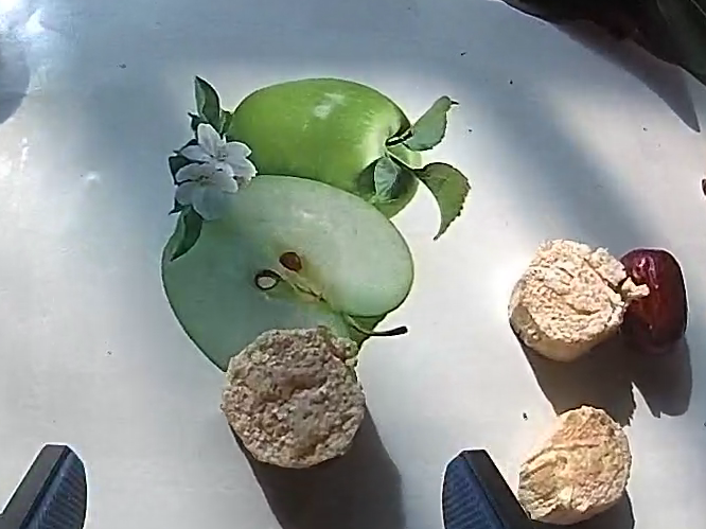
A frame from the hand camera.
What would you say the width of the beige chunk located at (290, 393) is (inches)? Close to 1.1 in.
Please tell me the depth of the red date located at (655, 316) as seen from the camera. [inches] Maybe 5.6 in.
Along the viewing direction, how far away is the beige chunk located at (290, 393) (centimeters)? Roughly 12.9 cm.
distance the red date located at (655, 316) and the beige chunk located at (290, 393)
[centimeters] Just about 9.5 cm.
